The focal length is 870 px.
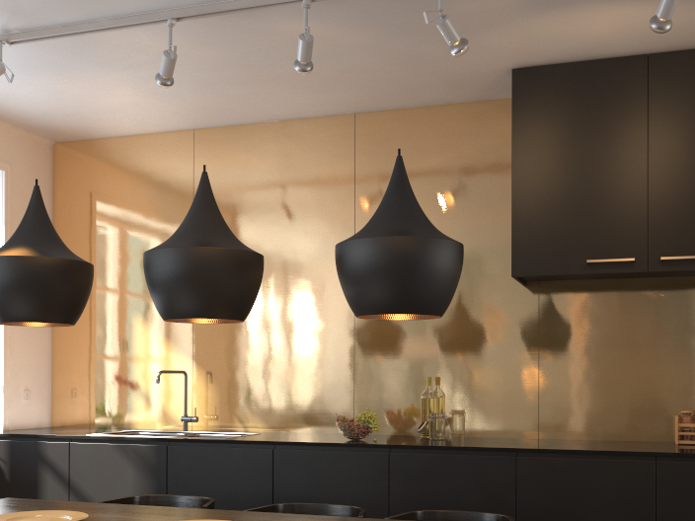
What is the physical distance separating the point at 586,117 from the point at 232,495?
8.63 ft

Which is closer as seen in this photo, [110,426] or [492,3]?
[492,3]

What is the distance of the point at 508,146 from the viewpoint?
4.99m

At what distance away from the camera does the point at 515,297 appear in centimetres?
486

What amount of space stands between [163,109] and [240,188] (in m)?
0.65

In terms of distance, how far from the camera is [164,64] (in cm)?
396

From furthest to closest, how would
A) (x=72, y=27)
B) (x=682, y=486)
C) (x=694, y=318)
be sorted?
(x=694, y=318) > (x=72, y=27) > (x=682, y=486)

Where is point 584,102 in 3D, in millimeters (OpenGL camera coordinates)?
(1165, 769, -4409)

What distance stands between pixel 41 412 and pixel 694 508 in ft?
13.2

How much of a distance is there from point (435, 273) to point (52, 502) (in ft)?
6.82

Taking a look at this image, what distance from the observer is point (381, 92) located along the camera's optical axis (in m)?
4.95

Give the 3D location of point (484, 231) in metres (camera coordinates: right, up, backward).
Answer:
(0.77, 0.16, -4.97)

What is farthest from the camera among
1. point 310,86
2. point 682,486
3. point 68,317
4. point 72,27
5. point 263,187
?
point 263,187

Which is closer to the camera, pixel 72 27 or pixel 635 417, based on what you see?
pixel 72 27

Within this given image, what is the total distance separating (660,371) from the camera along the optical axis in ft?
15.0

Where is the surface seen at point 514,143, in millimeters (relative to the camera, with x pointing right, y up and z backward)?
(842, 581, -4494)

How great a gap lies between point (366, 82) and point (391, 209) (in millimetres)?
2174

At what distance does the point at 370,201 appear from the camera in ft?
17.1

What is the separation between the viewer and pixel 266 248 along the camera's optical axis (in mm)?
5399

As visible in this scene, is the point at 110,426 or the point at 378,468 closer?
the point at 378,468

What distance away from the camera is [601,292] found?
4.72 meters

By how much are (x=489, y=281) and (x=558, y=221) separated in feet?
2.22

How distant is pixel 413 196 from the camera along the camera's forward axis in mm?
2807
